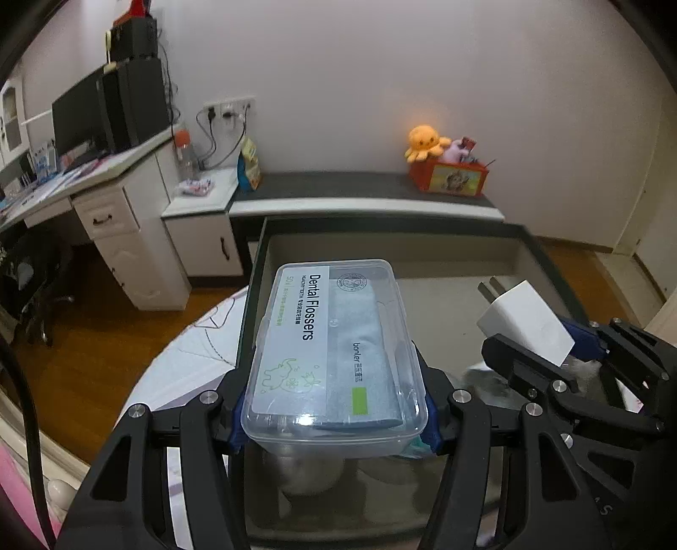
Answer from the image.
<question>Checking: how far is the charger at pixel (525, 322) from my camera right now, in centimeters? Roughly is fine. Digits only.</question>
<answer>9</answer>
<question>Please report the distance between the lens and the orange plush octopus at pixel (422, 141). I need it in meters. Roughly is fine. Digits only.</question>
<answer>0.91</answer>
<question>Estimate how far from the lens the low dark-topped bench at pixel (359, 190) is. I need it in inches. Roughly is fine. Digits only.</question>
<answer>40</answer>
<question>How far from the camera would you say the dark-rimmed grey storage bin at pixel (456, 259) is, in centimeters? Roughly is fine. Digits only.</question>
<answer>24</answer>
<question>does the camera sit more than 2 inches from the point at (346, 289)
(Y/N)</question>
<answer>Y</answer>
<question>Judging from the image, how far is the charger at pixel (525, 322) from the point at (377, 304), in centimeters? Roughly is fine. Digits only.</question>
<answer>7</answer>
